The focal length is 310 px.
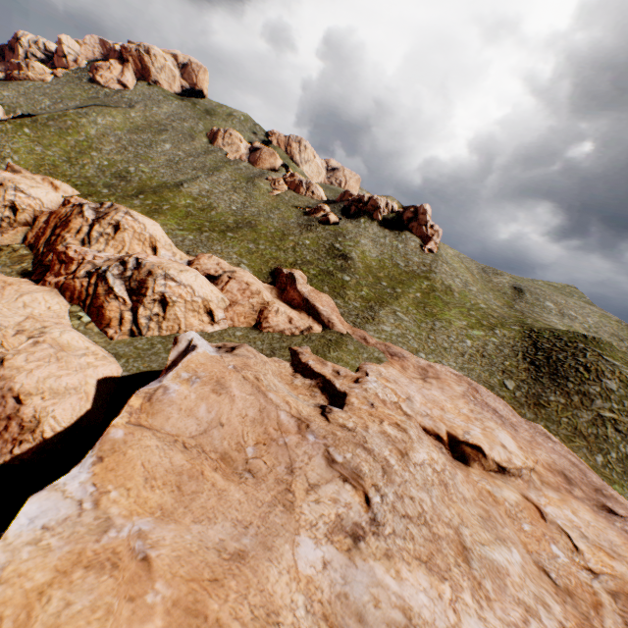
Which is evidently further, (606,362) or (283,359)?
(606,362)

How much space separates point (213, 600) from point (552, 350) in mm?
46187

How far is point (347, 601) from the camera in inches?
455

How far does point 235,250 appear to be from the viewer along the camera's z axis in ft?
173

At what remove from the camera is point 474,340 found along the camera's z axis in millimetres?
43125

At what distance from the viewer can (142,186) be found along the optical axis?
65.7m

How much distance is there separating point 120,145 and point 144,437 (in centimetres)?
8598

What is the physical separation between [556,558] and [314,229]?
2374 inches

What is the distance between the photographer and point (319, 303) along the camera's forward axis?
40.4m

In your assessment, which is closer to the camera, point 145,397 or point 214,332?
point 145,397

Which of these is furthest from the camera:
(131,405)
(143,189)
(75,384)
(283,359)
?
(143,189)

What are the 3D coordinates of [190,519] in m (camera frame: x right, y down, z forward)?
(-4.96, 8.28, 12.65)

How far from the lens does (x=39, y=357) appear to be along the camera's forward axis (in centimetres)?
2338

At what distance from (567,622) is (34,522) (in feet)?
73.8

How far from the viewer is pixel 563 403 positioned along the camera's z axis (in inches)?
1330

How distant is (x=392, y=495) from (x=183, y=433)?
455 inches

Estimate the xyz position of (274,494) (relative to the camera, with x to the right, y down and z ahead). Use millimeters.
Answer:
(-1885, 8539, 14891)

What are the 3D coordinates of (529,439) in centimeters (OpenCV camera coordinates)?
(1867, 1084, 2722)

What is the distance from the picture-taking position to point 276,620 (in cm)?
982

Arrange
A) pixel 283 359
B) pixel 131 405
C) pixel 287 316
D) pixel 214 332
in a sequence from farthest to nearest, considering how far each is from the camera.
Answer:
1. pixel 287 316
2. pixel 214 332
3. pixel 283 359
4. pixel 131 405

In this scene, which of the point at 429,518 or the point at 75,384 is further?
the point at 75,384

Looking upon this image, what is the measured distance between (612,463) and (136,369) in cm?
4461

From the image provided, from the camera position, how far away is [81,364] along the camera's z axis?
25078 millimetres
